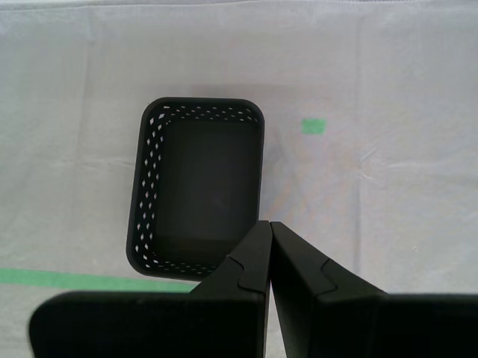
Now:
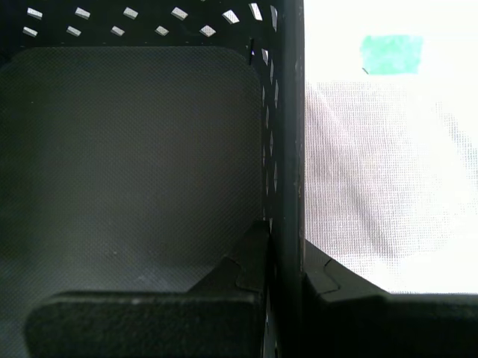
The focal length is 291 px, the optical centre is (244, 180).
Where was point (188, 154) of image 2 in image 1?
[234, 161]
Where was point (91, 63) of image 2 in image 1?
[200, 127]
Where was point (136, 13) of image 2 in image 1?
[219, 115]
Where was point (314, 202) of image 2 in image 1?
[278, 181]
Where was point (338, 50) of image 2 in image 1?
[292, 124]
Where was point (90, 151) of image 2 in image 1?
[199, 159]
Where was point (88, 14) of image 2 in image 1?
[204, 114]
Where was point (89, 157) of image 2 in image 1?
[198, 161]
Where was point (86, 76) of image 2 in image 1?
[198, 131]
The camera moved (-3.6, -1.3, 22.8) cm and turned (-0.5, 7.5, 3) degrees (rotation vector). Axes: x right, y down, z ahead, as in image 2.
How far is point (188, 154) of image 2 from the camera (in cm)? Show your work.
In image 1: (234, 161)
Lens distortion: small
Without the rotation = (234, 161) rotated by (0.5, -7.5, -3) degrees = (194, 160)
Parallax in x = 194 - 188 = 6 px, too small to triangulate
Depth by eye ≈ 13.4 cm
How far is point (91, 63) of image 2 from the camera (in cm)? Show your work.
In image 1: (200, 127)
Lens distortion: small
Without the rotation = (200, 127) rotated by (0.5, -7.5, -3) degrees = (157, 126)
Parallax in x = 157 - 91 = 66 px
Pixels from centre = 157 - 244 = -87 px
Depth = (focal length · move right - pixels from centre · move ahead) / parallax = (291 · (-3.6) - (-87) · 22.8) / 66 = (-1047.6 - (-1983.6)) / 66 = 936 / 66 = 14.2 cm
